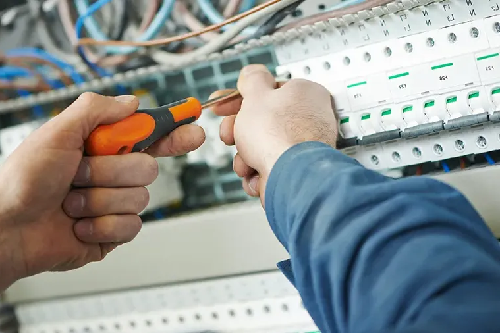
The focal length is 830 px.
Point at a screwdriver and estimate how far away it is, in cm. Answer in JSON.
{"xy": [146, 126], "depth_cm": 54.2}
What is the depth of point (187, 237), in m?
0.65
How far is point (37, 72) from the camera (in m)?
0.71
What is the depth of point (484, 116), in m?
0.54
